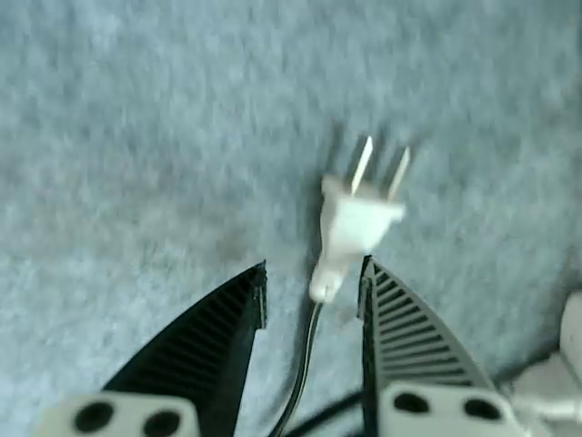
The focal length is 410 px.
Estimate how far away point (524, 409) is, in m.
0.168
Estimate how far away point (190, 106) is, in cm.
10.8
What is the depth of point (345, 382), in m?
0.165
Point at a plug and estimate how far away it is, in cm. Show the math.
Pixel: (358, 214)
Opposite edges: (321, 217), (390, 225)
Size in the image = √((390 − 321)² + (225 − 217)²) = 69 px
Real size ≈ 2.1 cm
Distance = focal length × real size / size in the image = 410 × 2.1 / 69 = 12.5 cm
